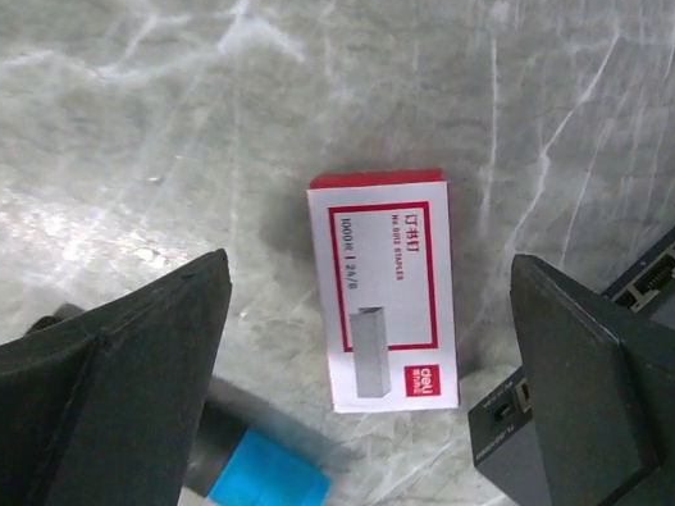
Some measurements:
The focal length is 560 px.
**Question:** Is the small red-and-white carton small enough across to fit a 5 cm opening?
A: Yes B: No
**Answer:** A

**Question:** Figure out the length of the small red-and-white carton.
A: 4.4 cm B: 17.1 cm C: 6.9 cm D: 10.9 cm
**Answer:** C

